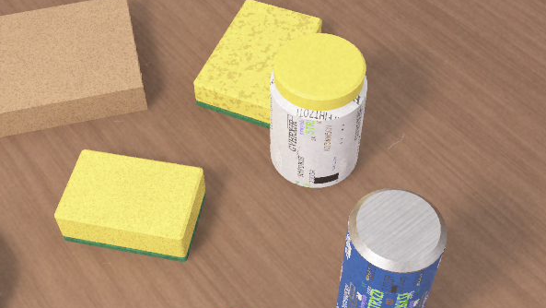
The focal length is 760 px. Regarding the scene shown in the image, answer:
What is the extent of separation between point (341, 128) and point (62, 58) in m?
0.256

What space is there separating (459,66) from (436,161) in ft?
0.352

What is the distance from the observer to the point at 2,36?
0.649 meters

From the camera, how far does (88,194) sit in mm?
545

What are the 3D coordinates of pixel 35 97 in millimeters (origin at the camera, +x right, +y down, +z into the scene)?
(-194, -46, 607)

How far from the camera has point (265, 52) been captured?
638 millimetres

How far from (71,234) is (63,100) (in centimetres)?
11.8

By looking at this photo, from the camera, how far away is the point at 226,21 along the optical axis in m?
0.702

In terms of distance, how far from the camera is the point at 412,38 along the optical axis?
0.688 m

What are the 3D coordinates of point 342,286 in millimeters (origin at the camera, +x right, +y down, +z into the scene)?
(41, 80, 463)

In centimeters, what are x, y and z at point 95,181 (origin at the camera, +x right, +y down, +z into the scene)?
(-13.1, 2.0, 55.2)

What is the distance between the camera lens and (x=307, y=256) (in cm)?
55.5

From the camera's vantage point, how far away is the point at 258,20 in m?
0.661

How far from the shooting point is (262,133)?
623 millimetres

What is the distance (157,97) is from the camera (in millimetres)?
647

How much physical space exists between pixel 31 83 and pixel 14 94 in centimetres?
1.7
